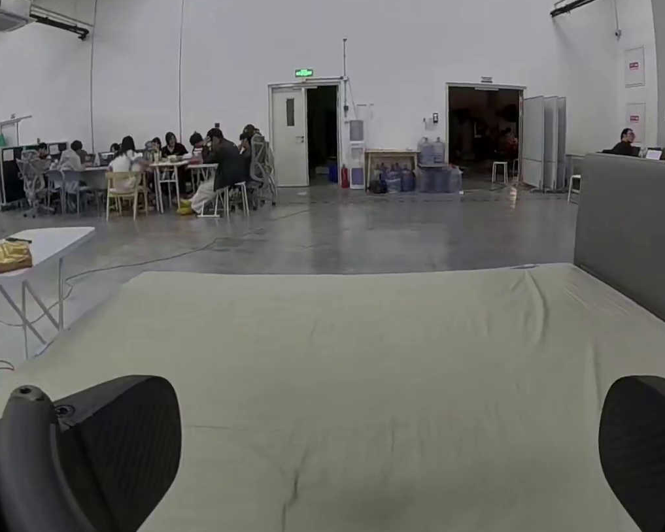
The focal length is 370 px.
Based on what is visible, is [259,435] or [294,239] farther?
[294,239]

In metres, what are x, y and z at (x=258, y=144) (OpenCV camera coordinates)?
(-1.107, -1.721, 5.159)

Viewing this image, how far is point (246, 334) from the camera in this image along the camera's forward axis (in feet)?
3.68

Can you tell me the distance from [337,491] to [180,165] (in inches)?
198.09

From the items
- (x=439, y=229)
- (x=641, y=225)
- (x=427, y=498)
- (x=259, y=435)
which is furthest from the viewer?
(x=439, y=229)

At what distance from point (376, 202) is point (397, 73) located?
2.64 metres

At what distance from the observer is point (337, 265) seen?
3.17 m

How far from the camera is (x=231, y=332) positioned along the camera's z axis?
1.13 meters

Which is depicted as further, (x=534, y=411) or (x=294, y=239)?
(x=294, y=239)

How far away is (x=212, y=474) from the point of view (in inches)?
24.51

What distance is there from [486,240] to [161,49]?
22.701 feet

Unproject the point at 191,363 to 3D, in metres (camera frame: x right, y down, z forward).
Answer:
(-0.387, 0.274, 0.973)

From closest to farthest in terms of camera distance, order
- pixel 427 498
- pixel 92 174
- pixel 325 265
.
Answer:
1. pixel 427 498
2. pixel 325 265
3. pixel 92 174

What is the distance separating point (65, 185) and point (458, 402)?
6.44 metres

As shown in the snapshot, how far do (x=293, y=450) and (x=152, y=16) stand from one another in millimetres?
8249

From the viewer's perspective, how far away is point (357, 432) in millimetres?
726

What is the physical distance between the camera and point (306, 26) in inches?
231.85

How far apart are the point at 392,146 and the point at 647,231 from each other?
602.8 cm

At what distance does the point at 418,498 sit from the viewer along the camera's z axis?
556 mm

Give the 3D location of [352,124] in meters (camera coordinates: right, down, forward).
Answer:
(0.324, -2.566, 6.429)

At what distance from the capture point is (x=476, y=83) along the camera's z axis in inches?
237.50

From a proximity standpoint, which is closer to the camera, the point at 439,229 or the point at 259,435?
the point at 259,435

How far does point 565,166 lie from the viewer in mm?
5634
